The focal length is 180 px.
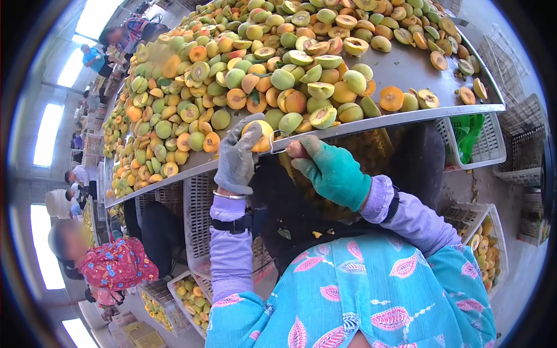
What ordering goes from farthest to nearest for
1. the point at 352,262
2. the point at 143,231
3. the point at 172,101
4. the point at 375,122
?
the point at 143,231 > the point at 172,101 > the point at 375,122 > the point at 352,262

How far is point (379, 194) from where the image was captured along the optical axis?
0.235 meters

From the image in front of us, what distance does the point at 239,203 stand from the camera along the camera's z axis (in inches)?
12.76

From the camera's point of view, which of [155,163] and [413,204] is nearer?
[413,204]

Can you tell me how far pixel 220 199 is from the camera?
30.4 centimetres

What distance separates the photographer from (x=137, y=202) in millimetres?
830

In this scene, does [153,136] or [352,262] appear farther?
[153,136]

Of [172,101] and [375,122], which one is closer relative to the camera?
[375,122]

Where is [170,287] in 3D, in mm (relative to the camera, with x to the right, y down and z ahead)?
(-650, 612, 718)

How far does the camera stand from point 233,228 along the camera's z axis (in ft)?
1.020

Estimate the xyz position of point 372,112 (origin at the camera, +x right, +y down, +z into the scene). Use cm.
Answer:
(18.4, -14.1, 32.2)

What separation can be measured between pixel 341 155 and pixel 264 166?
24.9 centimetres

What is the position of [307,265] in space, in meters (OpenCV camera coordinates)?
(0.037, 0.135, 0.258)

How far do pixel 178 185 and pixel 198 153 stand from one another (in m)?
0.537

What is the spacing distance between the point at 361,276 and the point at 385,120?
0.293 metres

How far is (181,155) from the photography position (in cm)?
51.7

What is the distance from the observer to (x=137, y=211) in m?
0.817

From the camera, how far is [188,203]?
69.2 centimetres

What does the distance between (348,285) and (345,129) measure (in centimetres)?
28.3

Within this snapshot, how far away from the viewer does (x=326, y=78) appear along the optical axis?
351mm

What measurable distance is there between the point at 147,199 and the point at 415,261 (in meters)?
1.337

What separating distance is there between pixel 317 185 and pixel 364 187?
2.79 inches

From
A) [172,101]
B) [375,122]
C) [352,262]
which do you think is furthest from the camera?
[172,101]
